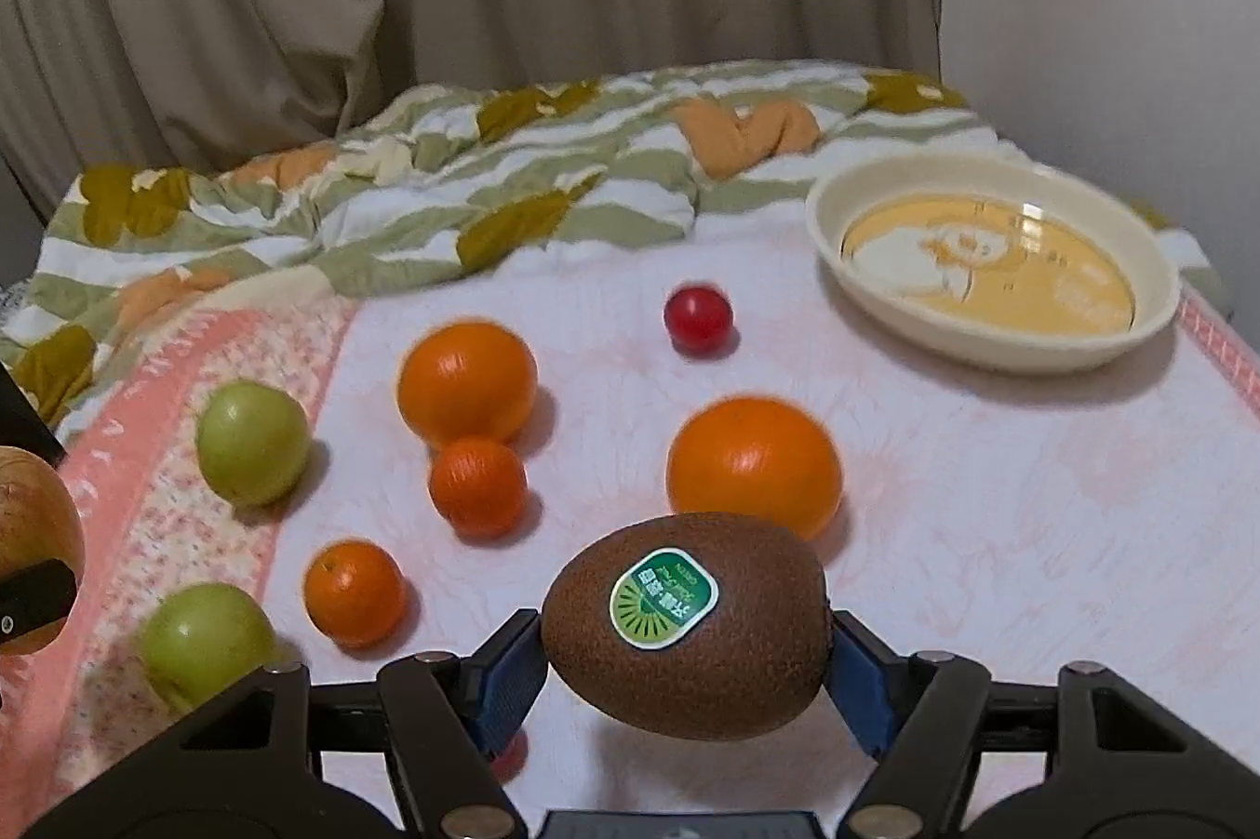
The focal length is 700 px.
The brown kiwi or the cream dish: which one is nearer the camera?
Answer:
the brown kiwi
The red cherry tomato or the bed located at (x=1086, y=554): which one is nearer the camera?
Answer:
the bed
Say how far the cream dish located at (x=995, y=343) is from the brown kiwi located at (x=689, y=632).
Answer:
20 centimeters
